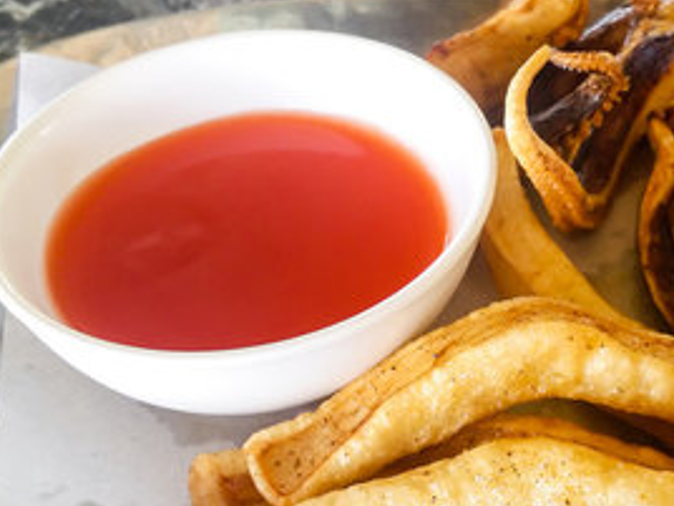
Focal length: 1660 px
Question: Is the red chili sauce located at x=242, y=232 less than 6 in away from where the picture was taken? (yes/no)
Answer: no

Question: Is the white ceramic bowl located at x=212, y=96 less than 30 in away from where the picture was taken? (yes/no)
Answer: yes

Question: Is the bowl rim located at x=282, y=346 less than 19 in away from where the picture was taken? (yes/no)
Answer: yes

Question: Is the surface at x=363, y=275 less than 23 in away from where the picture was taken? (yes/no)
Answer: yes

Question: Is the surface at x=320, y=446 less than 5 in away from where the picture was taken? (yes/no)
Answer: no

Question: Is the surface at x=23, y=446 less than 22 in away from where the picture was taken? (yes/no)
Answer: yes

